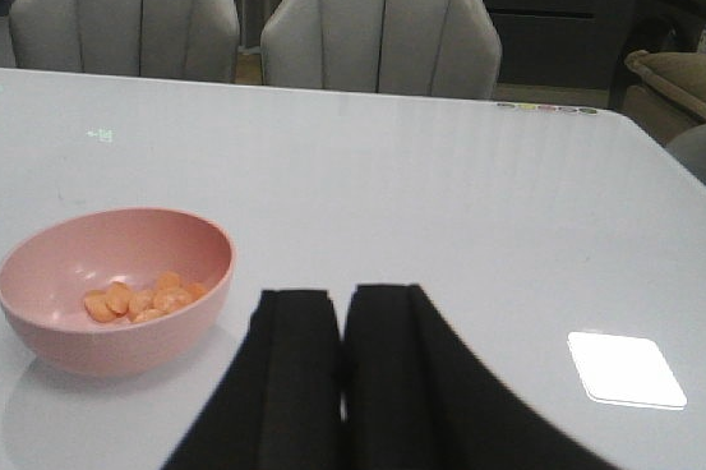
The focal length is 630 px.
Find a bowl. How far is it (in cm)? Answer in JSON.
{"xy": [128, 247], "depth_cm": 43.3}
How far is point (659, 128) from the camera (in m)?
1.441
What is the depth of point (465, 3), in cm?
123.2
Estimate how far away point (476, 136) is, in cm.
76.9
